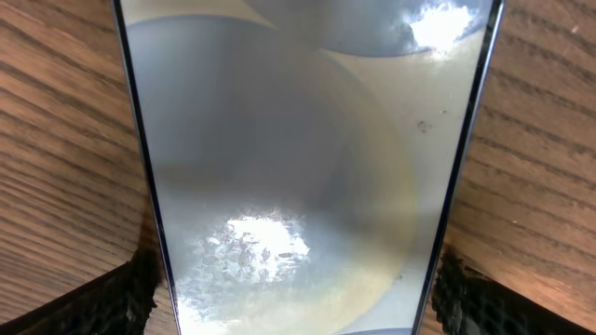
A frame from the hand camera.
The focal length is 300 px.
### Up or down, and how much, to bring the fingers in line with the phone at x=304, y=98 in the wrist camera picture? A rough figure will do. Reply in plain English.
Around 6 centimeters up, I think.

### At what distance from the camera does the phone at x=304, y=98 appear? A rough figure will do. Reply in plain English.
Its depth is about 7 centimeters.

